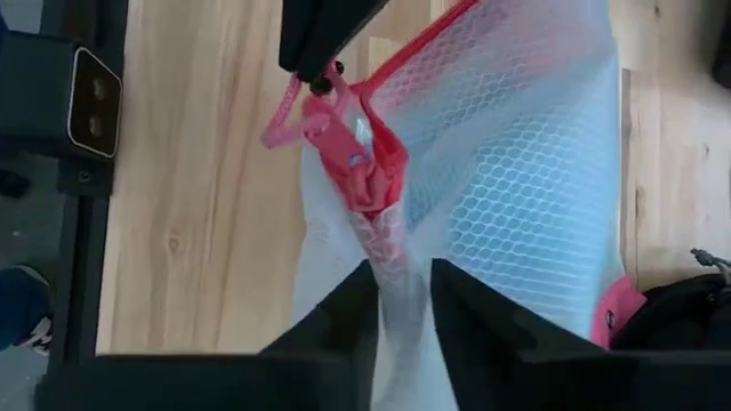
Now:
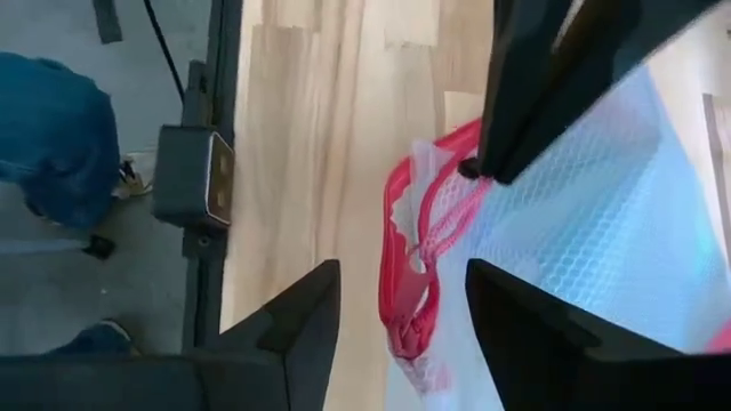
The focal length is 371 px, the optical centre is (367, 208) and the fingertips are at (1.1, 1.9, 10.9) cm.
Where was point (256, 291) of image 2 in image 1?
[146, 236]
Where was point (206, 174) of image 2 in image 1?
[68, 94]
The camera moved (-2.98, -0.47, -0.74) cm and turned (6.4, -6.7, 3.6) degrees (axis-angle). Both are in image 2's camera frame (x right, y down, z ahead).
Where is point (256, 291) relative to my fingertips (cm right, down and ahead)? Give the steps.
Match in image 1: (146, 236)
Lens distortion: small
Corrected for the turn = (146, 236) rotated by (-6.4, 6.7, -3.6) degrees = (202, 287)
Disparity in x = 202 - 256 = -54 px
Pixels from centre = 202 - 367 = -165 px
Depth = (focal length · move right - pixels from centre · move ahead) / disparity = (371 · (-2.98) - (-165) · (-0.74)) / (-54) = (-1105.58 - 122.1) / (-54) = -1227.68 / (-54) = 22.7 cm
Right of the camera = (x - centre x) · depth / focal length = (256 - 367) · 22.7 / 371 = -6.8 cm
Down from the camera = (y - centre y) · depth / focal length = (291 - 208) · 22.7 / 371 = 5.1 cm
From the fingertips = (right, down, depth) - fingertips = (-6.8, 5.1, 22.7) - (1.1, 1.9, 10.9) = (-7.9, 3.2, 11.8) cm
If I closed now, would that point be between the fingertips? no
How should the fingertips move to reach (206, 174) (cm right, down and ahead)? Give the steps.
Match in image 1: (68, 94)
Lens distortion: small
Corrected for the turn = (68, 94) rotated by (-6.4, 6.7, -3.6) degrees = (135, 161)
Disparity in x = 135 - 206 = -71 px
Pixels from centre = 135 - 367 = -232 px
Depth = (focal length · move right - pixels from centre · move ahead) / disparity = (371 · (-2.98) - (-232) · (-0.74)) / (-71) = (-1105.58 - 171.68) / (-71) = -1277.26 / (-71) = 18.0 cm
Right of the camera = (x - centre x) · depth / focal length = (206 - 367) · 18.0 / 371 = -7.8 cm
Down from the camera = (y - centre y) · depth / focal length = (174 - 208) · 18.0 / 371 = -1.6 cm
From the fingertips = (right, down, depth) - fingertips = (-7.8, -1.6, 18.0) - (1.1, 1.9, 10.9) = (-8.9, -3.5, 7.1) cm
If I closed now, would that point be between the fingertips? no
